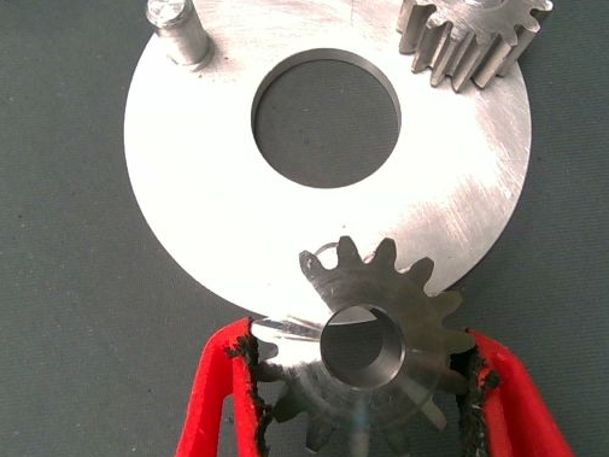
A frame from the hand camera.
<question>From where this photo was taken, how far away is the surface at (64, 268)?</question>
<answer>About 155 mm.</answer>
<question>From where this photo was taken, how far away is the shiny carrier disc located at (200, 195)?</question>
<answer>About 151 mm.</answer>
<question>From where this photo was taken, how far away is the bare pin located at (177, 28)?</question>
<answer>About 136 mm.</answer>
